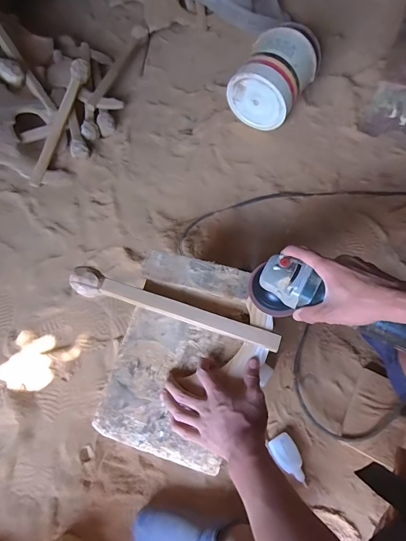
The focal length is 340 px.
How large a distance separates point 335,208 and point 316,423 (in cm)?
50.5

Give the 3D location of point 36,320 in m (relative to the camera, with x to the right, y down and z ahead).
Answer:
(-0.380, 0.114, 0.787)

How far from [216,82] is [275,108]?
25.7cm

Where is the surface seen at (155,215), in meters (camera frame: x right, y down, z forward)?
(-0.125, -0.144, 0.898)

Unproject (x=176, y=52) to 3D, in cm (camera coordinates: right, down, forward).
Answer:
(-8.8, -72.2, 113.7)

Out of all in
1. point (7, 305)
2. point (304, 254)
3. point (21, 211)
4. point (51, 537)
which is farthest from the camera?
point (21, 211)

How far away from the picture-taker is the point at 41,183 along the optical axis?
36.78 inches

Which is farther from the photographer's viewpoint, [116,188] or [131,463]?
[116,188]

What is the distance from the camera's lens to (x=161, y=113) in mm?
1045

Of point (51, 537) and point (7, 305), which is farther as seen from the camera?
point (7, 305)

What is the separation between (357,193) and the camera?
0.89 metres

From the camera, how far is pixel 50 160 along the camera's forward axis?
962 mm

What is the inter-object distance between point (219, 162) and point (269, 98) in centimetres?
20.5

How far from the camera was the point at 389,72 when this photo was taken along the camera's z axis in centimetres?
83.5

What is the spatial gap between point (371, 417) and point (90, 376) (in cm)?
56.4

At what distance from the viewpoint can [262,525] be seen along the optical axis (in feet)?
1.08

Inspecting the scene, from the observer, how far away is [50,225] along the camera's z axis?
89.3cm

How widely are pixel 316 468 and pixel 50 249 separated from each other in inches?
29.82

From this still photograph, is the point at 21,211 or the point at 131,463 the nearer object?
the point at 131,463

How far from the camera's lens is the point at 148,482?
25.29 inches

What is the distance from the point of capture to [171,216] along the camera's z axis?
35.25 inches

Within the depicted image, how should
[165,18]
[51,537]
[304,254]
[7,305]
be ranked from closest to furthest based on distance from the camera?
[304,254] < [51,537] < [7,305] < [165,18]

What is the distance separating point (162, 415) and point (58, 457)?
287 millimetres
